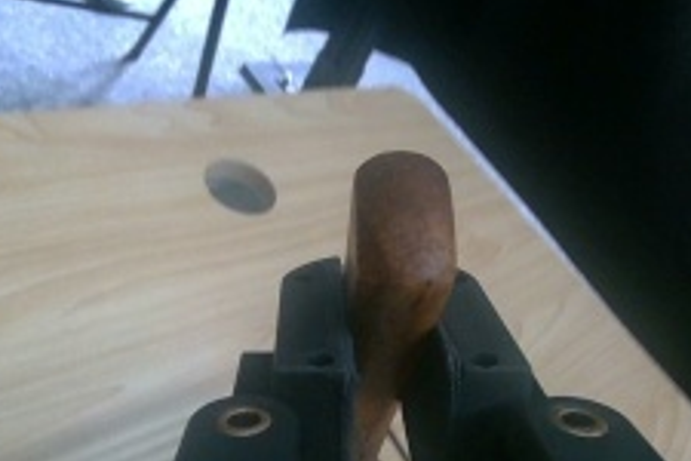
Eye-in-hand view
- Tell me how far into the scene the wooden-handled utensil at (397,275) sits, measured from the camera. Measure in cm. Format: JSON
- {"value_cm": 8}
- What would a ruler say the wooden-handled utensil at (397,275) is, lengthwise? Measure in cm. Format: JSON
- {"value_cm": 4}
